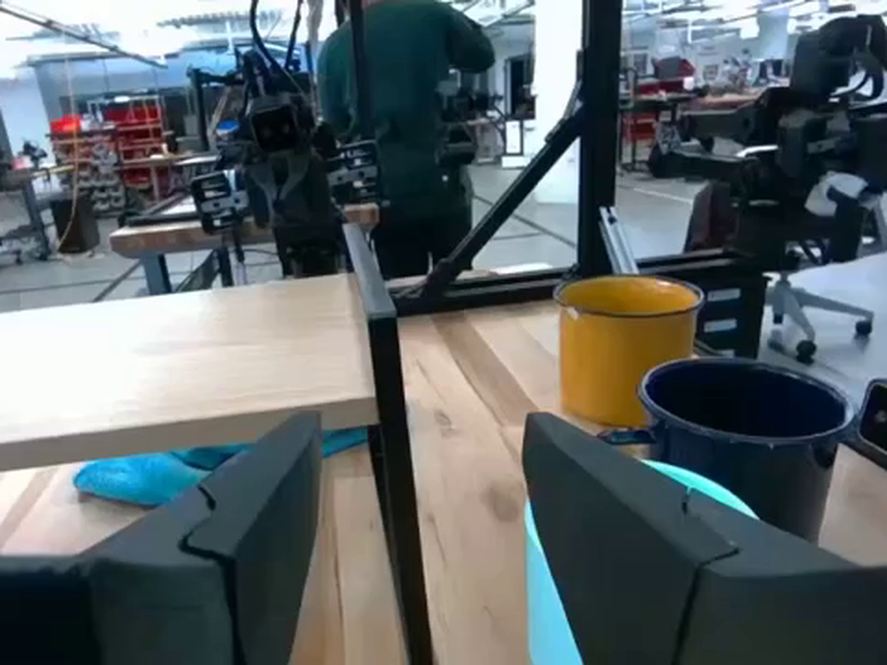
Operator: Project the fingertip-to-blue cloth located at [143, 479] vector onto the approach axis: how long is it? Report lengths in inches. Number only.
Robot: 11.2
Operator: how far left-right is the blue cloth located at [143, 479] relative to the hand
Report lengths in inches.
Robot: 7.3 left
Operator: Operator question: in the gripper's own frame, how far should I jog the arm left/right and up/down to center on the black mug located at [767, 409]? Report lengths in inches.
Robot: 8.4 right, 3.9 down
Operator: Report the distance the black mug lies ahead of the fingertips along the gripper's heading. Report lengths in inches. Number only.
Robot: 8.3
